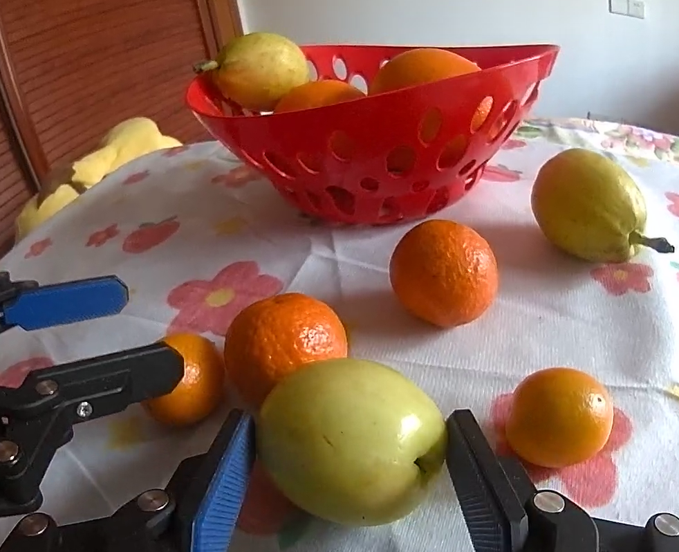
more remote of the green apple seen at <350, 440> and the spot at <501, 19>: The spot at <501, 19>.
depth of the yellow pear seen at <589, 205>: 18 centimetres.
the red basket seen at <382, 156> z-depth: 19 centimetres.
depth of the spot at <149, 353>: 12 centimetres.
shallower of the spot at <628, 344> and the spot at <191, 177>: The spot at <628, 344>.
Distance (the yellow pear seen at <589, 205>, the red basket seen at <382, 156>): 10 centimetres.
the spot at <435, 514> z-depth: 11 centimetres.
the spot at <149, 353> distance from the green apple seen at <350, 440>: 7 centimetres.
